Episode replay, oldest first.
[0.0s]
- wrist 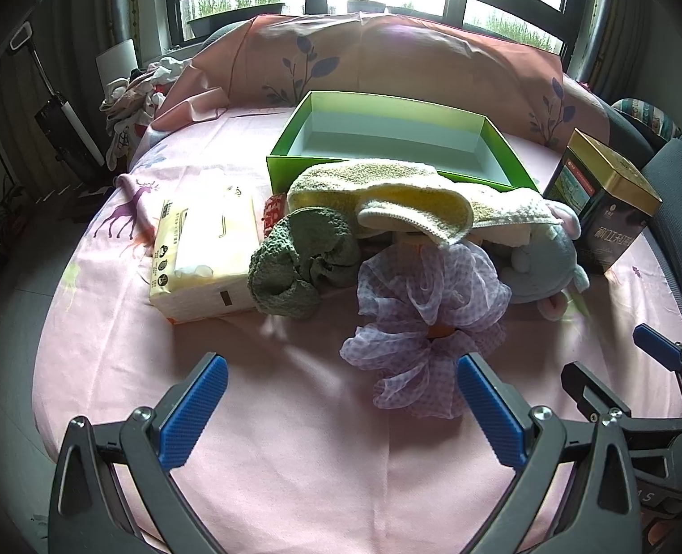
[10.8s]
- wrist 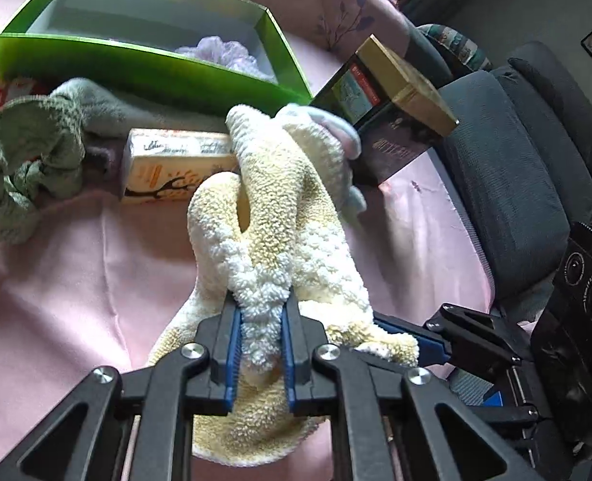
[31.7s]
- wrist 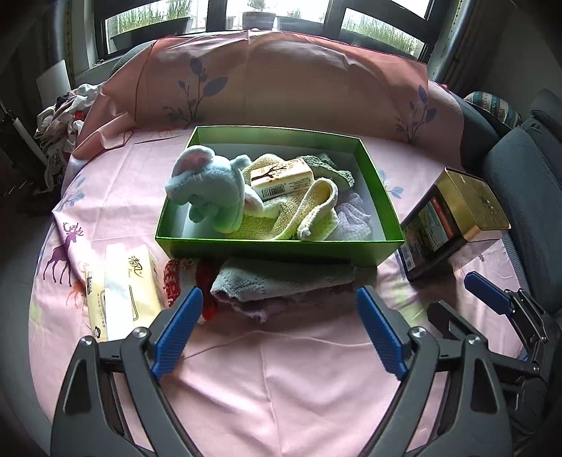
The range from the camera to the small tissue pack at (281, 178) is 24.5 cm.
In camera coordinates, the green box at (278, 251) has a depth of 21.6 cm.
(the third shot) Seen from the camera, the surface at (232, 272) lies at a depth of 19.4 cm.
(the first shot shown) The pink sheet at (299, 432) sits 16.0 cm from the camera.
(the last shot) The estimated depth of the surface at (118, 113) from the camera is 34.1 cm.
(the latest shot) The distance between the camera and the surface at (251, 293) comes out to 19.7 cm.
